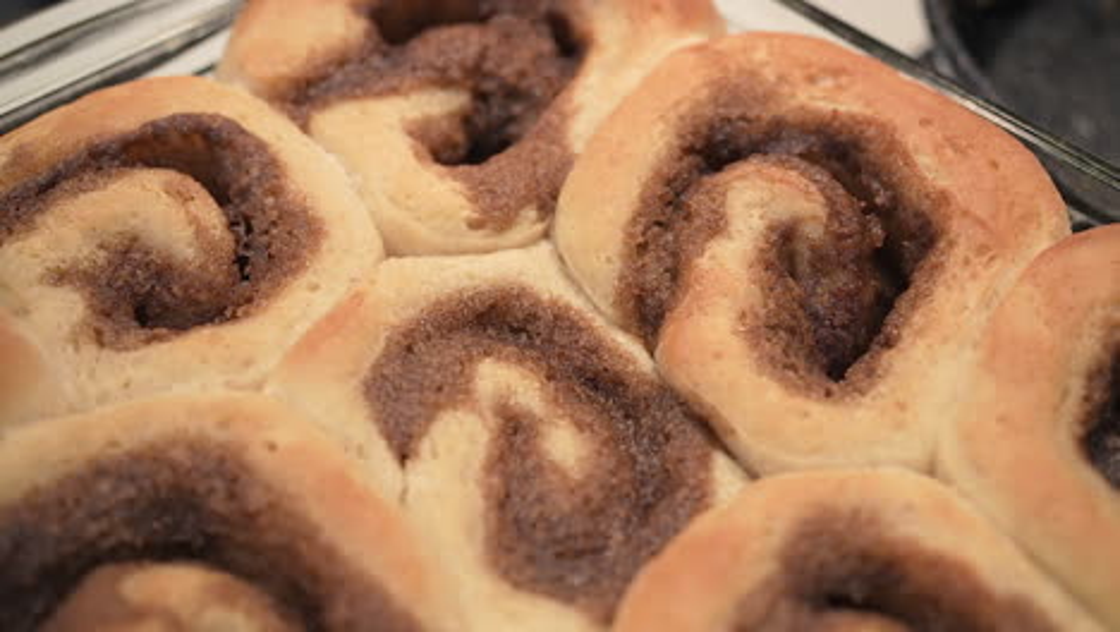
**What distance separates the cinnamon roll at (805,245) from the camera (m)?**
About 0.322 meters

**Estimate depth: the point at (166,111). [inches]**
About 13.1 inches

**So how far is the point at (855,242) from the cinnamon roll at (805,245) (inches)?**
About 0.4 inches

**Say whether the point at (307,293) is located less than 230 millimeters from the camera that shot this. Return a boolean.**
False

